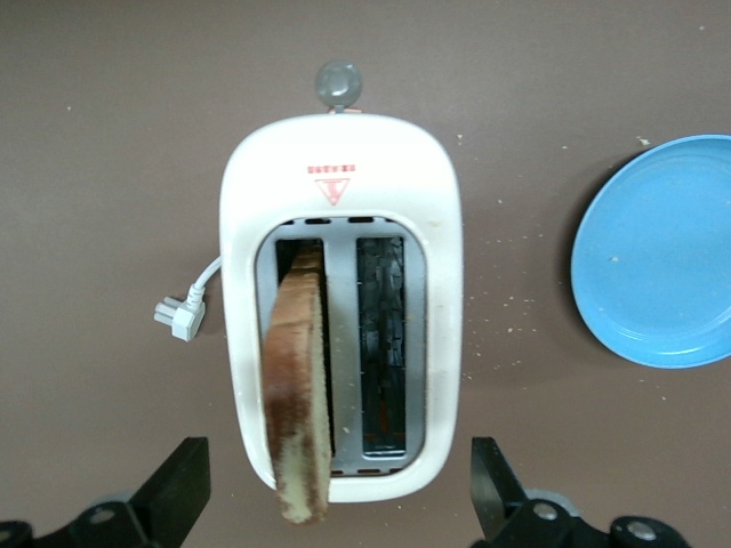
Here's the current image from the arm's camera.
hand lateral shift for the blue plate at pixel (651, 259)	Right by 25.6 cm.
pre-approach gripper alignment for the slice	Left by 1.9 cm, up by 3.1 cm.
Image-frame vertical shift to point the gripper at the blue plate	Up.
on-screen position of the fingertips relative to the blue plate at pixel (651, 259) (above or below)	Below.
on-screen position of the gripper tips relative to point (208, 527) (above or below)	Above.
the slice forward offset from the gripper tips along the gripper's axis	0.7 cm.
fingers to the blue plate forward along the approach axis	22.6 cm.
